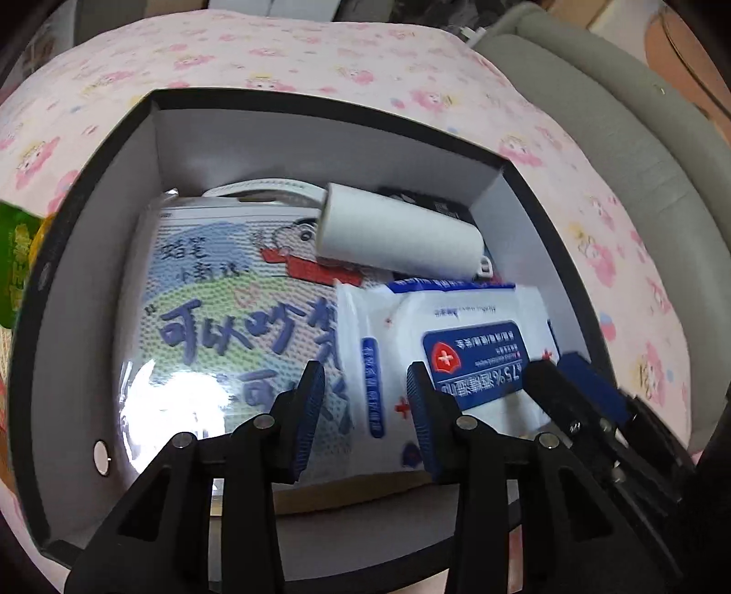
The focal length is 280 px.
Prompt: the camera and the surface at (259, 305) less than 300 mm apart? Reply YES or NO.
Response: YES

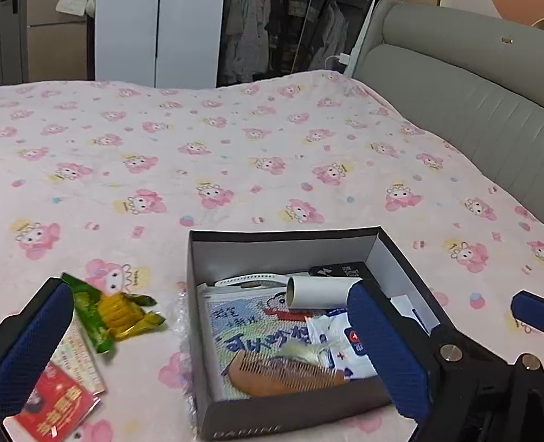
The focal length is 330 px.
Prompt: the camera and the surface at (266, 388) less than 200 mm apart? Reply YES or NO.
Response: NO

